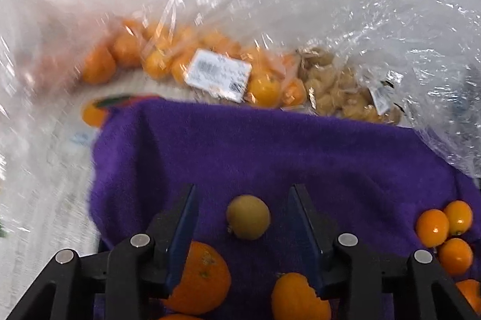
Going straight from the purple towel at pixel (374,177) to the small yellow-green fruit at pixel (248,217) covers 5.3 inches.
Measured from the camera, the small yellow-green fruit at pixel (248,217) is 5.9 inches away.
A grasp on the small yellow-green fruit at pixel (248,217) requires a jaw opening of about 1.1 inches.
